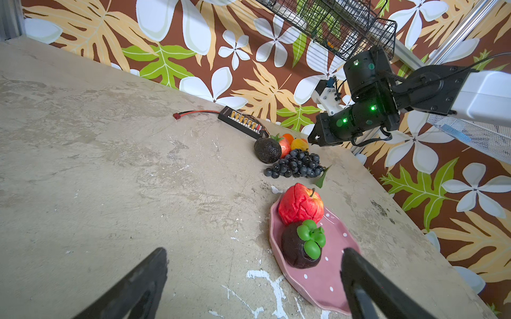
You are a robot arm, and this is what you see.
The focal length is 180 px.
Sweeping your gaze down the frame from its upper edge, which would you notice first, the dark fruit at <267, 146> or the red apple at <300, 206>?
The dark fruit.

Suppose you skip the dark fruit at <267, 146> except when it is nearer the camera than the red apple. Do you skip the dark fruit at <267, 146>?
Yes.

